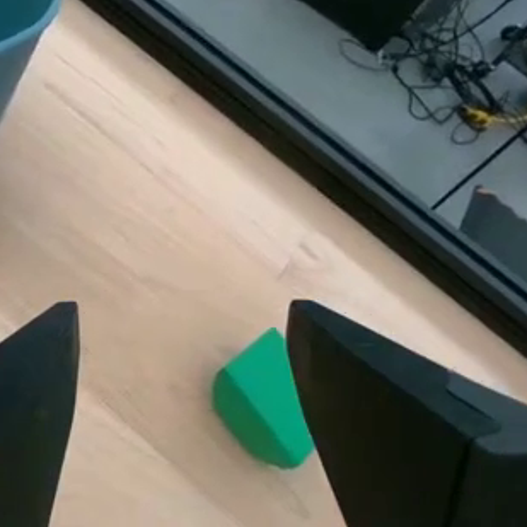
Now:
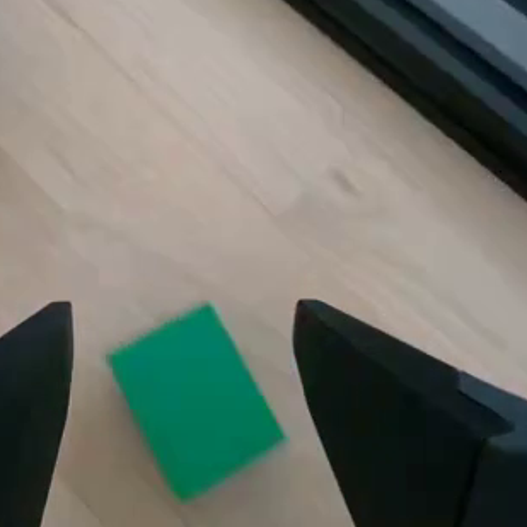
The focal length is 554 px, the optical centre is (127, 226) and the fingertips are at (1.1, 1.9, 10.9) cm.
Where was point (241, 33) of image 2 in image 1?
[222, 149]
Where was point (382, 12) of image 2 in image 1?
[316, 140]
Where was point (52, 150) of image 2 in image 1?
[113, 227]
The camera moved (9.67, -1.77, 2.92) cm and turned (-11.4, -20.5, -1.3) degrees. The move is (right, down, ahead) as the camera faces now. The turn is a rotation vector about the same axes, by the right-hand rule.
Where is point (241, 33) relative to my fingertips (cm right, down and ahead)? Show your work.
Match in image 1: (222, 149)
Lens distortion: small
Corrected for the turn = (222, 149) rotated by (11.4, 20.5, 1.3) degrees = (466, 15)
Shift in x = 466 − 241 = 225 px
Pixels from centre = 466 − 127 = 339 px
Depth = (focal length × move right − pixels from centre × move ahead) / shift = (554 × 9.67 − 339 × 2.92) / 225 = (5357.18 − 989.88) / 225 = 4367.3 / 225 = 19.4 cm
Right of the camera = (x − centre x) × depth / focal length = (241 − 127) × 19.4 / 554 = 4.0 cm
Down from the camera = (y − centre y) × depth / focal length = (33 − 226) × 19.4 / 554 = -6.8 cm
From the fingertips = (right, down, depth) − fingertips = (4.0, -6.8, 19.4) − (1.1, 1.9, 10.9) = (2.9, -8.7, 8.5) cm
Is that point where the fingertips would close? no
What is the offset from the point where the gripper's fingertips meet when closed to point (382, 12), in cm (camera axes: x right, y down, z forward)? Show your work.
Match in image 1: (316, 140)
Lens distortion: small
Corrected for the turn = (316, 140) rotated by (11.4, 20.5, 1.3) degrees = (608, -6)
Shift in x = 608 − 382 = 226 px
Pixels from centre = 608 − 127 = 481 px
Depth = (focal length × move right − pixels from centre × move ahead) / shift = (554 × 9.67 − 481 × 2.92) / 226 = (5357.18 − 1404.52) / 226 = 3952.66 / 226 = 17.5 cm
Right of the camera ≈ 8.2 cm
Down from the camera ≈ -6.8 cm
From the fingertips = (right, down, depth) − fingertips = (8.2, -6.8, 17.5) − (1.1, 1.9, 10.9) = (7.1, -8.7, 6.6) cm
Is that point where the fingertips would close? no
